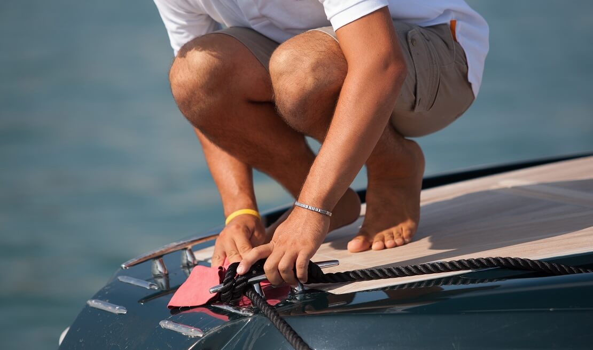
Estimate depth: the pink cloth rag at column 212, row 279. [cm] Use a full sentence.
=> From the lens, the pink cloth rag at column 212, row 279 is about 170 centimeters away.
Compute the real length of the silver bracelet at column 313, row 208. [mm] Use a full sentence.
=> The estimated length of the silver bracelet at column 313, row 208 is 60 millimeters.
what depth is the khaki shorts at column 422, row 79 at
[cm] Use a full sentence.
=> The khaki shorts at column 422, row 79 appears at a camera distance of 196 centimeters.
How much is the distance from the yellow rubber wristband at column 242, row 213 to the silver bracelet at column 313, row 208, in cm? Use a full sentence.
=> The 3D distance between the yellow rubber wristband at column 242, row 213 and the silver bracelet at column 313, row 208 comes to 31 centimeters.
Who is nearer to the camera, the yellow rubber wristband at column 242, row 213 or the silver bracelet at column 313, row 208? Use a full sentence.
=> Comparing how far the yellow rubber wristband at column 242, row 213 and the silver bracelet at column 313, row 208 are from the camera, the nearer is the silver bracelet.
